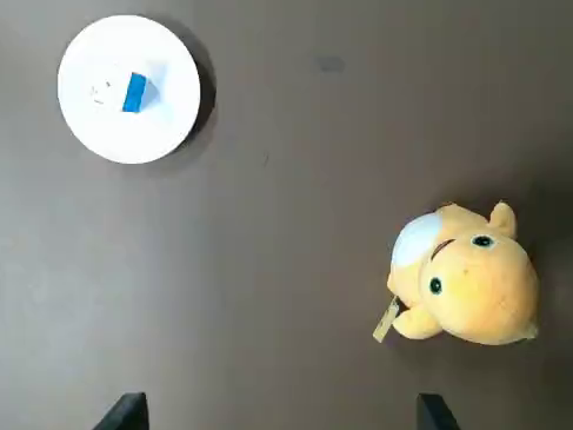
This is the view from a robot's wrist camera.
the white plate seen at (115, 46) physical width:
18.3 cm
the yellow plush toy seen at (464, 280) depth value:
41.6 cm
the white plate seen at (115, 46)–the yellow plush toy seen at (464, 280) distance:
51.2 cm
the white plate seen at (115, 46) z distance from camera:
58.2 cm
